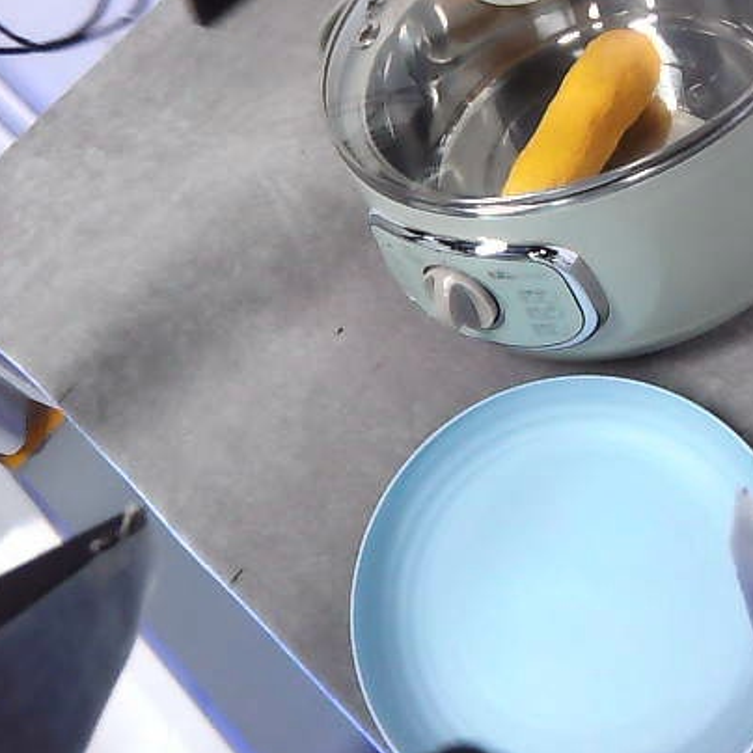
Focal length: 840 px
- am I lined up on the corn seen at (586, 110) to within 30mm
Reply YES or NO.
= NO.
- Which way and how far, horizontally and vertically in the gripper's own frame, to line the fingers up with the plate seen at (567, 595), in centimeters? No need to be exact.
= right: 5, down: 16
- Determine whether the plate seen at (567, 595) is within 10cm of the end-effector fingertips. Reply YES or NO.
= NO.
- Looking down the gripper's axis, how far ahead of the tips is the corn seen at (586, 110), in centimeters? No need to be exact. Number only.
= 33
